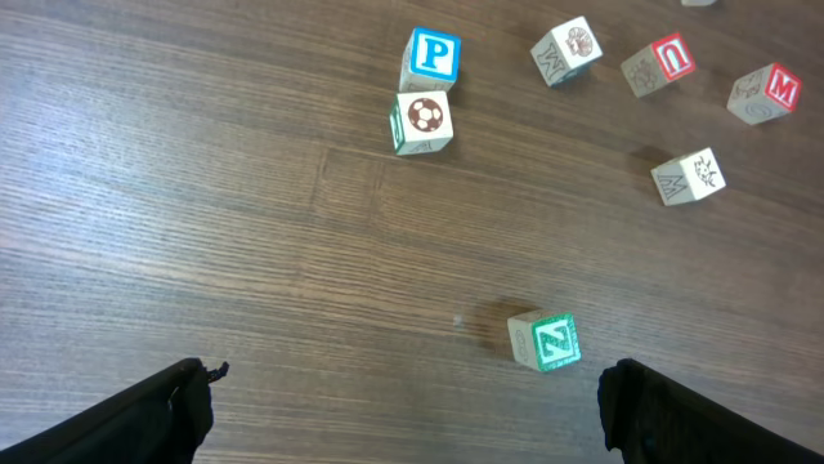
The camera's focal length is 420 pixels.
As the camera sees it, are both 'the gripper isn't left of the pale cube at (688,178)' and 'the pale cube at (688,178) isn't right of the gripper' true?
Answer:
no
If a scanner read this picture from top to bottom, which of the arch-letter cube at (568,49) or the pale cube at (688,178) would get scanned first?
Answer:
the arch-letter cube
